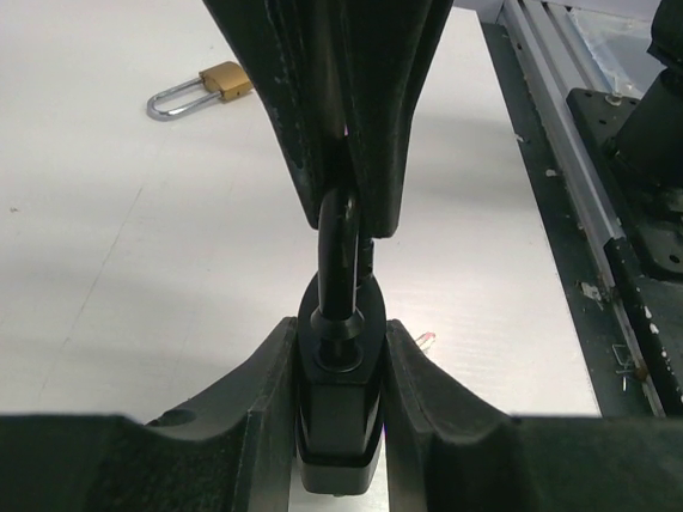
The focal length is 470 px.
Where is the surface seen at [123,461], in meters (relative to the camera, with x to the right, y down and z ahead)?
(-0.017, 0.016, 0.035)

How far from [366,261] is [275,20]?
0.064 metres

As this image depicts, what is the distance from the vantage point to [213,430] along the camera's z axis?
65mm

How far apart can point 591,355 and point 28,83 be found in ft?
1.268

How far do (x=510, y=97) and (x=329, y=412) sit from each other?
0.384 meters

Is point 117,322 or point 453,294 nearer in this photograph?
point 117,322

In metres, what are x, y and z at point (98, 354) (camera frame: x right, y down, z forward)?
(-0.102, 0.041, 0.195)

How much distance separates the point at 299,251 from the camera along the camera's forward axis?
0.246m

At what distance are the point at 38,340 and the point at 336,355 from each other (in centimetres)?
15.0

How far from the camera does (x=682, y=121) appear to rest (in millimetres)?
276

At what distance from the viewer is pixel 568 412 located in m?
0.206

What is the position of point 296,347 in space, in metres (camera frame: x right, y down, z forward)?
(-0.012, 0.024, 0.119)

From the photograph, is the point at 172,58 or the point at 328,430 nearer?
the point at 328,430

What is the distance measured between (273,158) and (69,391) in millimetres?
171

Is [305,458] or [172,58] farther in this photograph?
[172,58]

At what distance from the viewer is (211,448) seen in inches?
1.81

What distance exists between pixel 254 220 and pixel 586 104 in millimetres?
289

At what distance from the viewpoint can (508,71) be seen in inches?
17.80

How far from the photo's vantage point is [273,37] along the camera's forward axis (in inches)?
2.78

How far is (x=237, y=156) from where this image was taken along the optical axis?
0.290 m

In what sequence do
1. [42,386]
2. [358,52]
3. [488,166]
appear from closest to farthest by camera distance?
1. [358,52]
2. [42,386]
3. [488,166]

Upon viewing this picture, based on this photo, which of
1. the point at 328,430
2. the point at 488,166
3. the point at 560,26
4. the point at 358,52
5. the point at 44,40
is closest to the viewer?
the point at 358,52

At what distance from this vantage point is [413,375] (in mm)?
96
